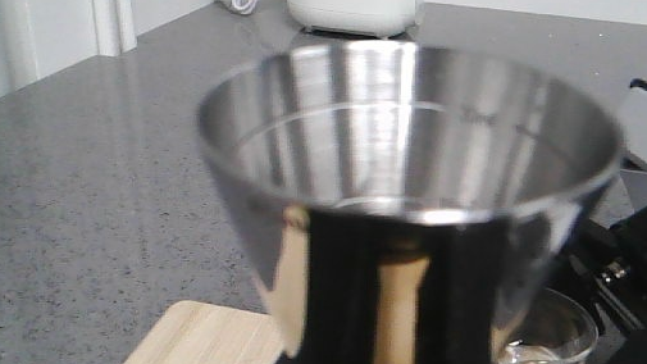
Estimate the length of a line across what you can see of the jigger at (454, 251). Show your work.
Actual size ≈ 3.6 cm
Edge pixels: (272, 313), (590, 206)
Size in pixels = sqrt((590 - 272)^2 + (313 - 206)^2) = 336 px
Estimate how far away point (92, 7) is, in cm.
77.6
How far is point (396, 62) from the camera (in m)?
0.10
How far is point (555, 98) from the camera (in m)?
0.09
